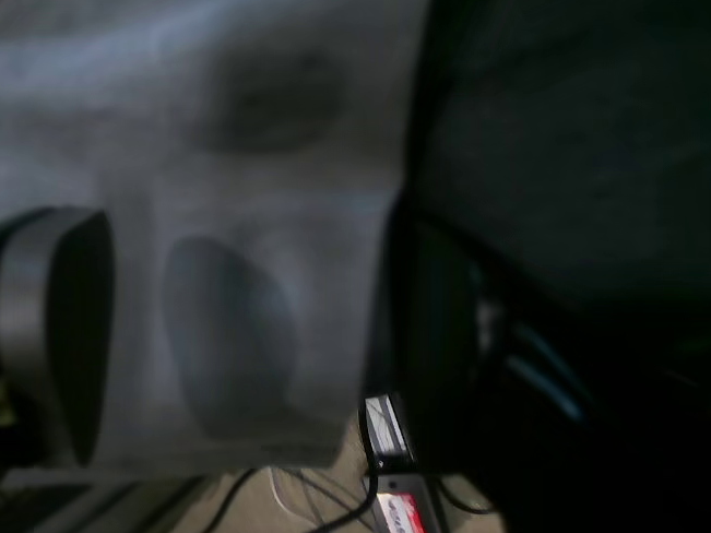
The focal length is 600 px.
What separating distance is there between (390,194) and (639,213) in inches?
1.66

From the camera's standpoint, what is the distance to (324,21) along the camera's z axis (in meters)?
0.114

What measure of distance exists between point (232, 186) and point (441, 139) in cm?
4.4

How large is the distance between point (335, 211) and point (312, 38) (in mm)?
33

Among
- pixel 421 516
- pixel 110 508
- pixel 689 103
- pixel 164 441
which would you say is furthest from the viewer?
pixel 421 516

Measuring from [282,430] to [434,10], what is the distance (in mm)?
95

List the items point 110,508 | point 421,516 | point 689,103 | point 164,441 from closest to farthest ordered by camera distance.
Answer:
point 689,103
point 164,441
point 110,508
point 421,516

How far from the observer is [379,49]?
115 mm

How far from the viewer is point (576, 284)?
0.385 ft

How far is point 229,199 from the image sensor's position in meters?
0.129

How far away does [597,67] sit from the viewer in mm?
110

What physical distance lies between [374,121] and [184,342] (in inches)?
2.66

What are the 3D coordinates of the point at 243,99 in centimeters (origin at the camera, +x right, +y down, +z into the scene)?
(-2.3, -3.3, 12.0)

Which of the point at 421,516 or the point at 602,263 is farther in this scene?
the point at 421,516

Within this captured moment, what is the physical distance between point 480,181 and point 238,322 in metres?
0.060

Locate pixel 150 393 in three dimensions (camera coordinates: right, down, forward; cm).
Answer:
(-5.3, 3.3, 14.6)

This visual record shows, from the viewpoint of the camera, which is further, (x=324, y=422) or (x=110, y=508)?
(x=110, y=508)

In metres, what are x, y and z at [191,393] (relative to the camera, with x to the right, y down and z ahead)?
(-0.041, 0.032, 0.143)

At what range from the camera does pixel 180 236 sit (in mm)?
135

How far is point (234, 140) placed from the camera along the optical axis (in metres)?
0.125

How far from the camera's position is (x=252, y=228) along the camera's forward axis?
13.0 centimetres

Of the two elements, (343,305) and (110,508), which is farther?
(110,508)

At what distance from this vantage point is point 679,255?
0.112 meters
